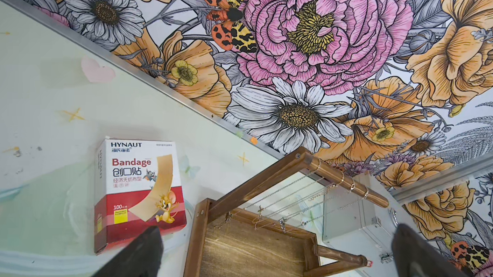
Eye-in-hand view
how far r the fingers from the jewelry display stand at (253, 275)
42.0 centimeters

How much left-right adjustment before the fingers are lined up with the bandage box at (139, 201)?
left 19.4 centimeters

Is the bandage box beyond where the jaws end up after a 30 centimeters advance along their pointing direction?
no

